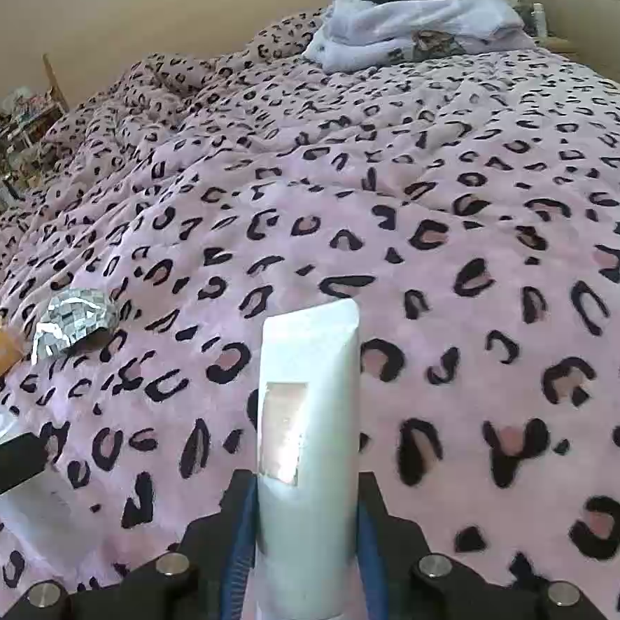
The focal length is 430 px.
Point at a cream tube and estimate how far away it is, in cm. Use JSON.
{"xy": [308, 423], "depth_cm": 10.2}
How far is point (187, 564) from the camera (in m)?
0.079
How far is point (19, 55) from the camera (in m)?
1.221
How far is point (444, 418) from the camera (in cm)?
23.3
